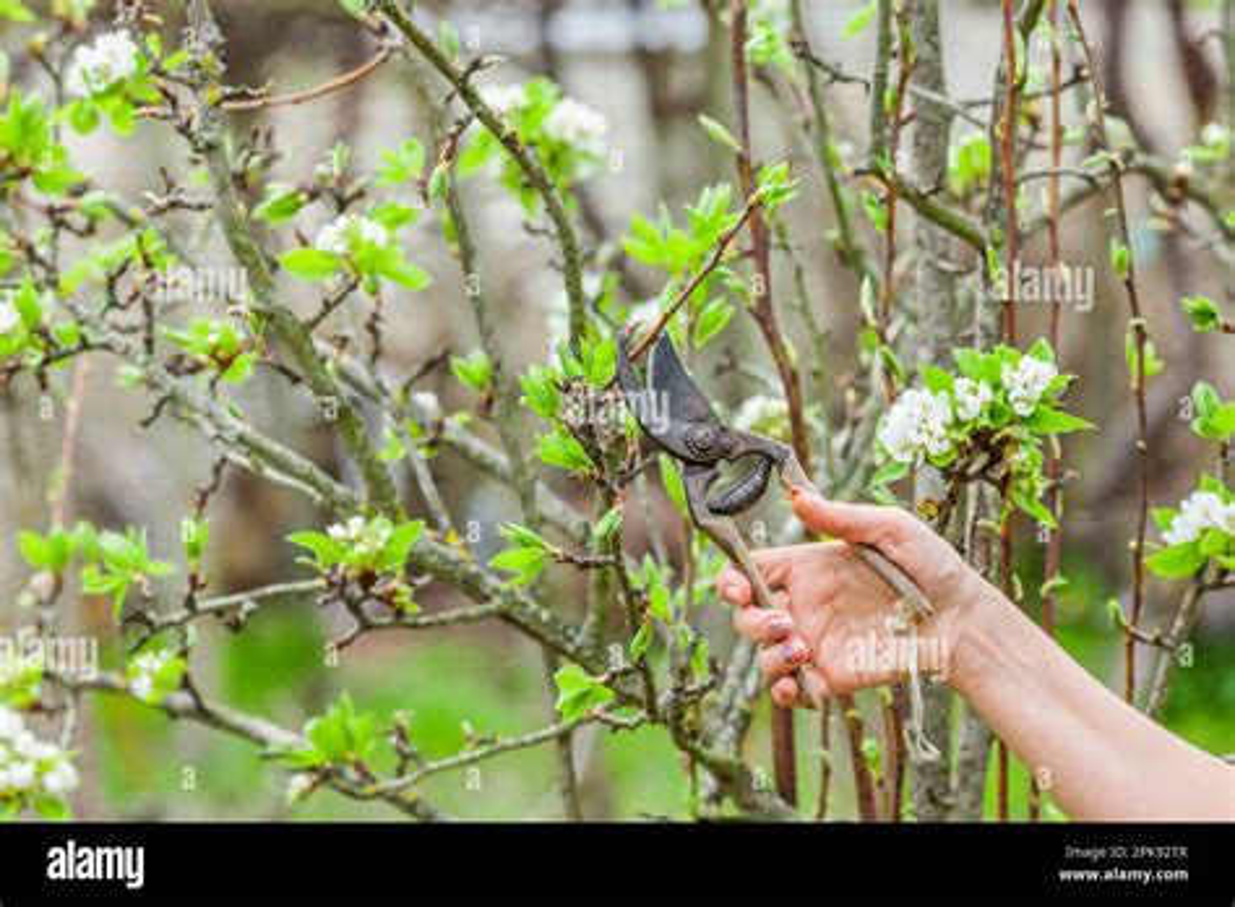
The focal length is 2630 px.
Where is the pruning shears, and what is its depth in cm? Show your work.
Position in the image: (702, 470)
Edge pixels: (618, 337), (915, 616)
Size in the image = √((915 − 618)² + (616 − 337)²) = 407 px
Real size ≈ 20.0 cm
Distance = focal length × real size / size in the image = 2630 × 20.0 / 407 = 129.2 cm
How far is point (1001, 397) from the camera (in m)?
1.286
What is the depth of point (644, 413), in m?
1.268
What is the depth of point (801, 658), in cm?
127.7
